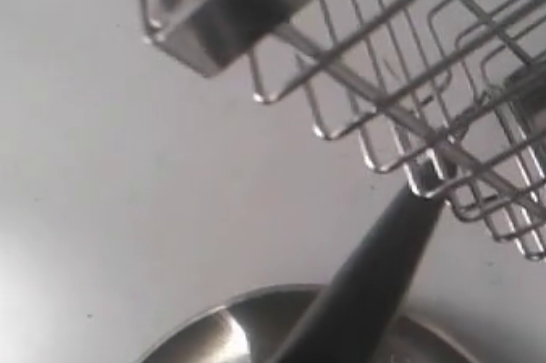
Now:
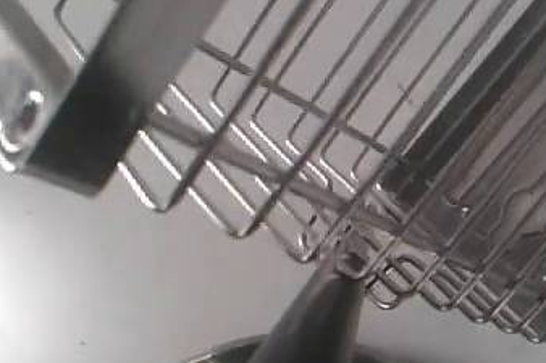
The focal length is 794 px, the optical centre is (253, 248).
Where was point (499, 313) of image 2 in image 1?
moved
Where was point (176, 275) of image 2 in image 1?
[177, 247]
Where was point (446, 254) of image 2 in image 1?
moved
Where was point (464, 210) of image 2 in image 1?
moved
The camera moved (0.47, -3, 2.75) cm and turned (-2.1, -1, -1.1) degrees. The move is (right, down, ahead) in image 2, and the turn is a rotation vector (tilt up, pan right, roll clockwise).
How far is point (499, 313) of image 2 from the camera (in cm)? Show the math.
Same point in image 1: it moved, so can't triangulate
Depth by eye ≈ 27.8 cm
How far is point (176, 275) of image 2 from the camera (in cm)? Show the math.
Same point in image 1: (177, 247)
Lens distortion: small
Corrected for the turn = (177, 247) rotated by (2.1, 1, 1.1) degrees = (191, 217)
Disparity in y = 217 − 275 = -58 px
Pixels from centre = 217 − 248 = -31 px
Depth = (focal length × move down − pixels from centre × move ahead) ÷ disparity = (794 × (-3) − (-31) × 2.75) ÷ (-58) = (-2382 − (-85.25)) ÷ (-58) = -2296.75 ÷ (-58) = 39.6 cm
